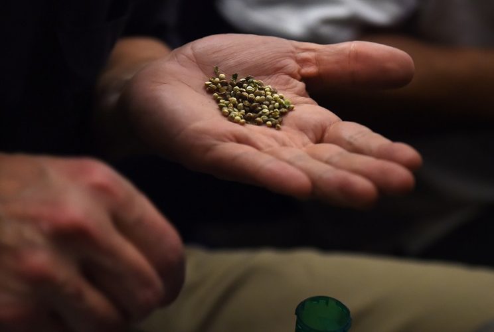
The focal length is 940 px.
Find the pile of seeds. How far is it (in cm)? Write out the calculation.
Position in the image: (248, 100)
Opposite edges: (204, 83), (284, 114)
Size in the image = √((284 − 204)² + (114 − 83)²) = 86 px
Real size ≈ 4.6 cm
Depth = focal length × real size / size in the image = 940 × 4.6 / 86 = 50.3 cm
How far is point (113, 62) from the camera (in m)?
0.604
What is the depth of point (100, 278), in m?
0.398
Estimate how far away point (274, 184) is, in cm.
45.4
